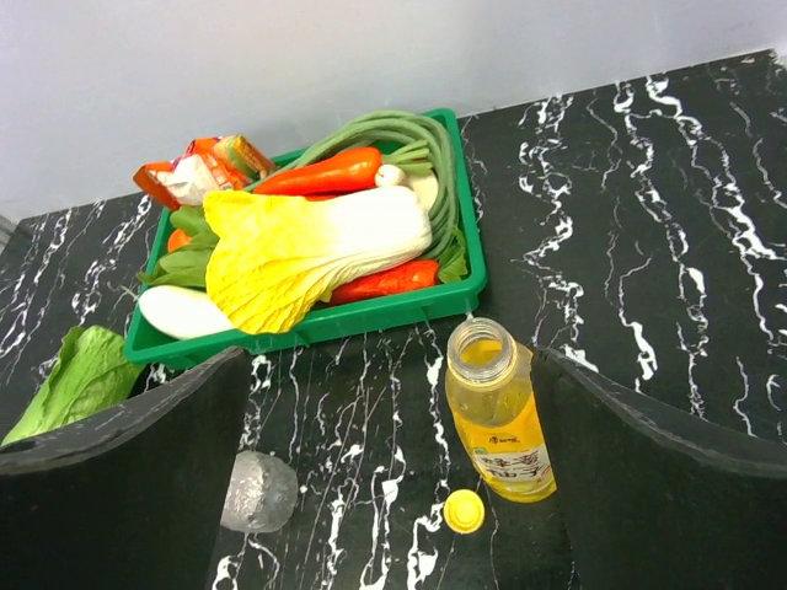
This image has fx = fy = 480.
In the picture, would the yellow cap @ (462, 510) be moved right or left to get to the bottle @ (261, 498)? left
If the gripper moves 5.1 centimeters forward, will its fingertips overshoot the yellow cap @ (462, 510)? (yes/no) yes
